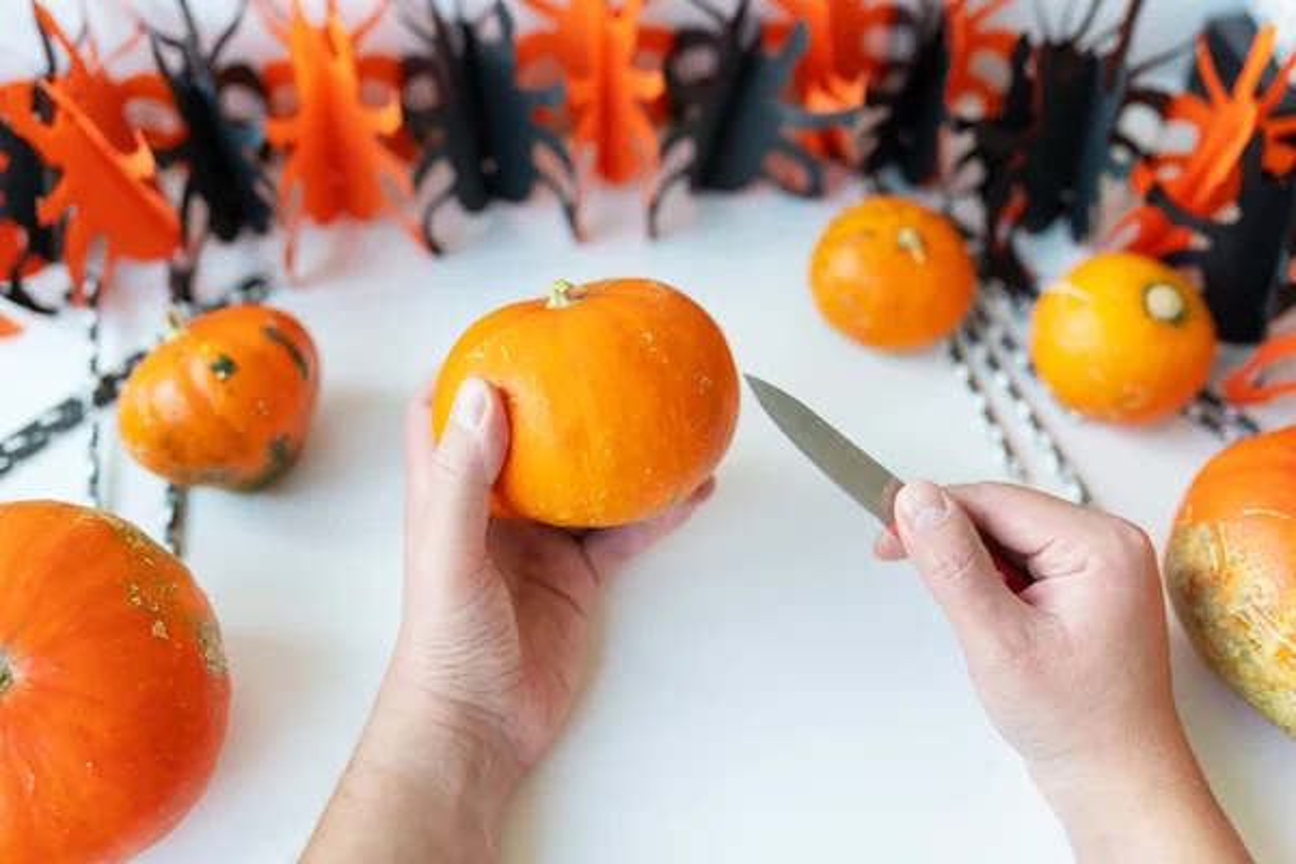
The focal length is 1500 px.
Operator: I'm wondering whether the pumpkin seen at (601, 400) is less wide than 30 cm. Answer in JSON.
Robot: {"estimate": true}
